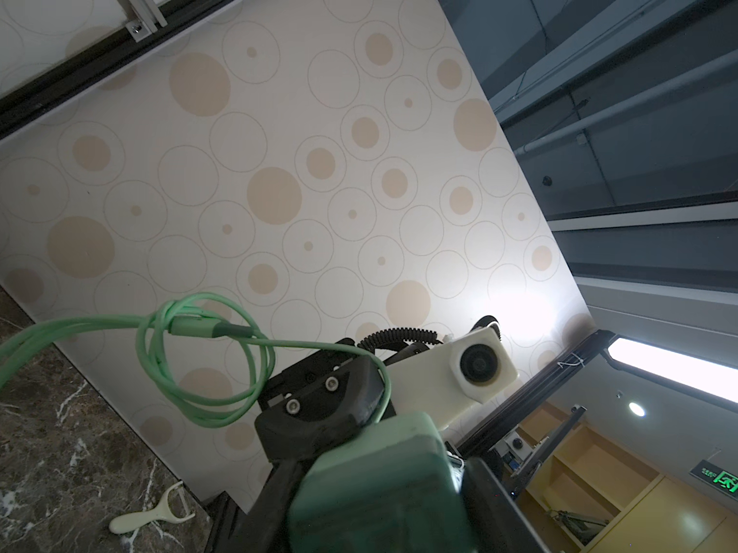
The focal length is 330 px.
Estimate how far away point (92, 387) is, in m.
0.549
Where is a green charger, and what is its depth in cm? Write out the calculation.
Position in the image: (377, 513)
Edges: (291, 544), (455, 489)
Span in pixels = √((455 − 291)² + (544 − 489)²) = 173 px
Actual span ≈ 4.1 cm
Distance from the camera = focal length × actual span ÷ span in pixels = 330 × 4.1 ÷ 173 = 7.8 cm
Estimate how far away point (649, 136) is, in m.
2.312
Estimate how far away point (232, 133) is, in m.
0.623
